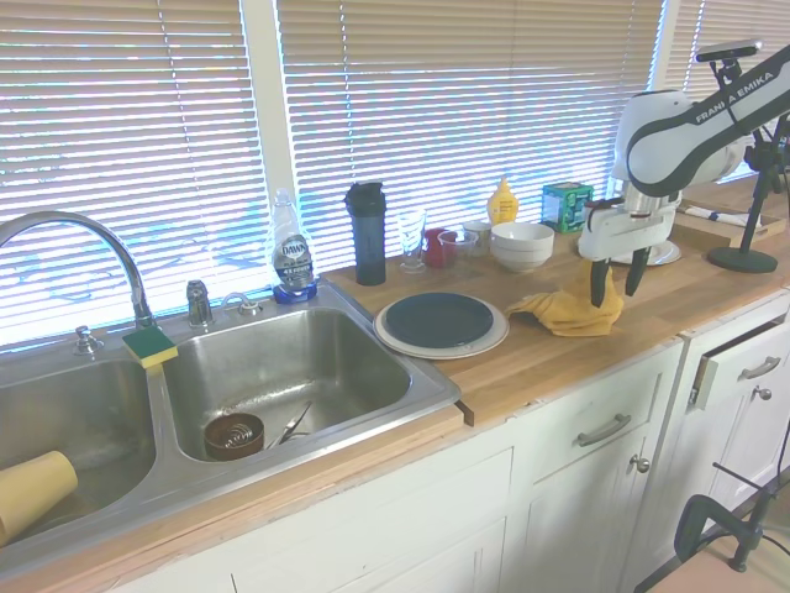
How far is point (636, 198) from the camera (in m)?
0.778
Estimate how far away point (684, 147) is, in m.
0.620
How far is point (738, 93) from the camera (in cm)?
56.7
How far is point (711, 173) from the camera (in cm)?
67.1
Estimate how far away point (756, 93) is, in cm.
55.6
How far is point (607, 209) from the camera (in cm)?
79.3
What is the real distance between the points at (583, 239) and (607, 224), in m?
0.043
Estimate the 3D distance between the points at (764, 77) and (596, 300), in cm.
41.7
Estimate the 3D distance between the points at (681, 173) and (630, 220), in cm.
18.1
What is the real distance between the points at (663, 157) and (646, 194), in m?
0.064
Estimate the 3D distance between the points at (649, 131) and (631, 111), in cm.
11.5
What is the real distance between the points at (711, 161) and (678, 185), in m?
0.059
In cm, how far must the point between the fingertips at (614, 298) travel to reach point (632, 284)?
4.5
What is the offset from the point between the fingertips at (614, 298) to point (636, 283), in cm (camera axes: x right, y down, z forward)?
4.0, -2.7, -0.1
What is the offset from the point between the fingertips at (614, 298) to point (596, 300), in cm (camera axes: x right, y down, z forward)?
-4.2, 0.4, -2.5
